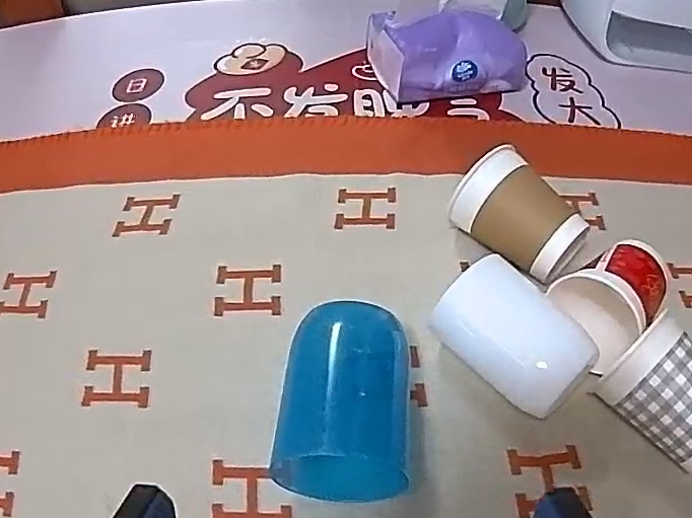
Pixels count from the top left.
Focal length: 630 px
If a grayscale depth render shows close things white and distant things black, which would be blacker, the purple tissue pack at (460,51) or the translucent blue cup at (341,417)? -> The purple tissue pack
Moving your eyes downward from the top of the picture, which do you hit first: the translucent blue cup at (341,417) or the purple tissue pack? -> The purple tissue pack
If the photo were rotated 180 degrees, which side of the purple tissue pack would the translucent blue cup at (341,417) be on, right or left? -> Right
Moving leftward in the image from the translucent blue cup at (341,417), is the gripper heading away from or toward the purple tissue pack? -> Away from
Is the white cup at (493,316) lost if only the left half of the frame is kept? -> Yes
